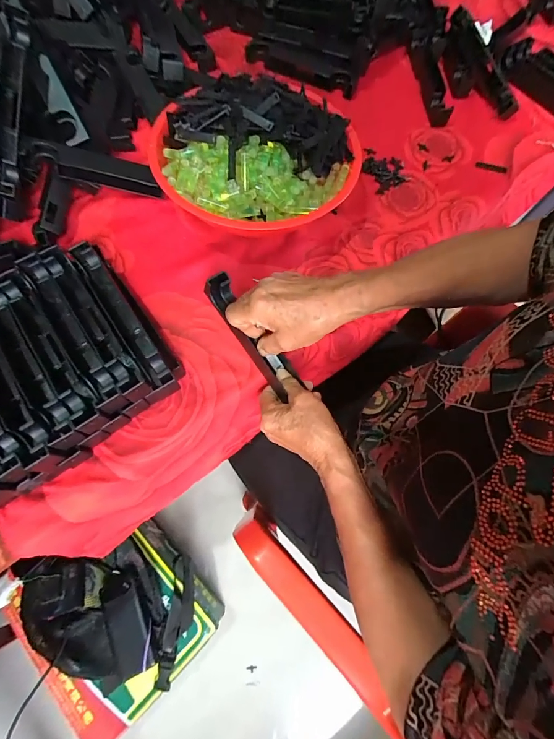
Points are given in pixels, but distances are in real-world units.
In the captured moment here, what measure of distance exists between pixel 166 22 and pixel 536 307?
0.73 metres

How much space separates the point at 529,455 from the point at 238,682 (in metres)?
0.85

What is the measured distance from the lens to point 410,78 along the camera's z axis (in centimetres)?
60.9

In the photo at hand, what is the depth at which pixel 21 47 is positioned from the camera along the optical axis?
39.3 cm

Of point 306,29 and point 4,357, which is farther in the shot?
point 306,29

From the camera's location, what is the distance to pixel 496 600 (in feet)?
0.57

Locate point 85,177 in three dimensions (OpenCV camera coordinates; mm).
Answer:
(-241, -241, 439)

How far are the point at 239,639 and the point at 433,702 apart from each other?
673 mm

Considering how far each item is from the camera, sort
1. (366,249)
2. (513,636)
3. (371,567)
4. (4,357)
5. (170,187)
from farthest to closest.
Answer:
(366,249) → (170,187) → (4,357) → (371,567) → (513,636)

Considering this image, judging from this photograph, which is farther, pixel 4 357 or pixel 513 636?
pixel 4 357

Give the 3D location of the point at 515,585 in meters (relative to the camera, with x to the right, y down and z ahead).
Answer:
(0.112, 0.101, 0.163)

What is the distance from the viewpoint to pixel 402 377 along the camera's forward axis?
40.9cm

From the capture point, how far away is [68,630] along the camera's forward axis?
650 mm

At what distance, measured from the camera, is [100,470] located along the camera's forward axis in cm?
35.3

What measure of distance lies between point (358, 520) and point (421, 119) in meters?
0.69

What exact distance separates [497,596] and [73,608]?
788 millimetres

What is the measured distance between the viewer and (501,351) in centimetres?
24.7

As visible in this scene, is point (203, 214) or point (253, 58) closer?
point (203, 214)

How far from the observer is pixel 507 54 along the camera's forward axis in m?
0.60

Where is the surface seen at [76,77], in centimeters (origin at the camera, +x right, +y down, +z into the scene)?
(-27.7, -40.4, 48.4)

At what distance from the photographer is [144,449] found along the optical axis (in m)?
0.36

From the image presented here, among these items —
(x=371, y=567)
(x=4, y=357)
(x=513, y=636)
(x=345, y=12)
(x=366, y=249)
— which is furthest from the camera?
(x=345, y=12)

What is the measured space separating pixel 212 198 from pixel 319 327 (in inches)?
9.06
